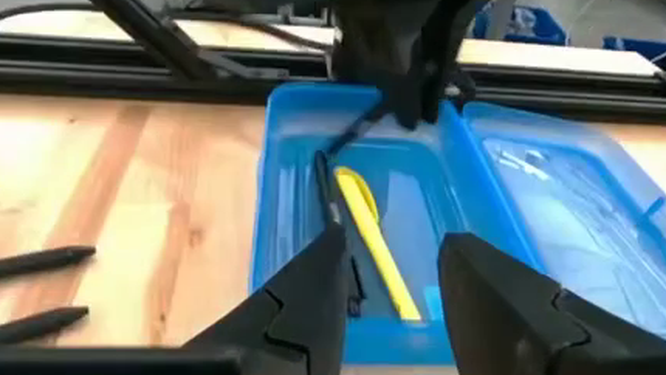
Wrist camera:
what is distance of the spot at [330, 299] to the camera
3.0 inches
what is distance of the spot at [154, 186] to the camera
12.7 inches
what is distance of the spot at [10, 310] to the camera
9.5 inches
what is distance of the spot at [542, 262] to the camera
12.0 inches
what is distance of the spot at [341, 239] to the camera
3.9 inches
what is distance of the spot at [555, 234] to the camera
12.8 inches
